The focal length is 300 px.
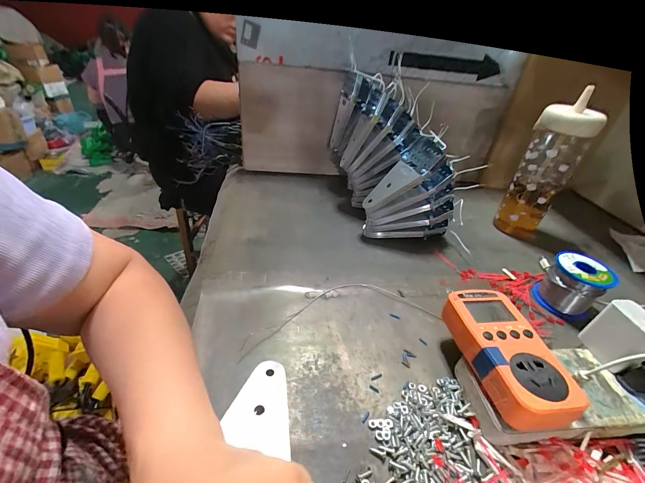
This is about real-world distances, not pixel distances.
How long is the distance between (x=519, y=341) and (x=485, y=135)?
0.496 metres

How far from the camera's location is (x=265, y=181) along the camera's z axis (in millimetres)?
619

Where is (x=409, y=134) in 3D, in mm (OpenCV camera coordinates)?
(139, -171, 486)

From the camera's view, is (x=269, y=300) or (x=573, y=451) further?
(x=269, y=300)

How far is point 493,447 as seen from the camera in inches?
10.02

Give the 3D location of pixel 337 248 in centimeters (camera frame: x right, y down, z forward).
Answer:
(2.3, 1.1, 46.7)

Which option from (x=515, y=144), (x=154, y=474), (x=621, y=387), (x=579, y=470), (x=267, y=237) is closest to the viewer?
(x=154, y=474)

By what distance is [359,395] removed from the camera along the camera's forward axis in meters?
0.288

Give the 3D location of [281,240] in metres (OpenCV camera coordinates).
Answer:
(-0.061, -0.001, 0.452)

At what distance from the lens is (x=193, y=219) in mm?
1727

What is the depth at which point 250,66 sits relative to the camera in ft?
1.798

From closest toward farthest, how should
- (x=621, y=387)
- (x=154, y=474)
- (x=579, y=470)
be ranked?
(x=154, y=474) < (x=579, y=470) < (x=621, y=387)

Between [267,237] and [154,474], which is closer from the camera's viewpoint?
[154,474]

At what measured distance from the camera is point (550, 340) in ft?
1.165

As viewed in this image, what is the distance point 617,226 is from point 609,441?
0.457 meters

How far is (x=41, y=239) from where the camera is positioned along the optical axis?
7.77 inches

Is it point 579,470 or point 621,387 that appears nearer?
point 579,470

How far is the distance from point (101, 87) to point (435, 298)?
215.9cm

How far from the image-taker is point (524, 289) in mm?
426

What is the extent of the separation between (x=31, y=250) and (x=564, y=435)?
1.378 ft

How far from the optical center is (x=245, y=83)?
607mm

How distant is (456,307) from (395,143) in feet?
0.963

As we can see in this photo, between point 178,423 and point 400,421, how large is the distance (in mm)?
185
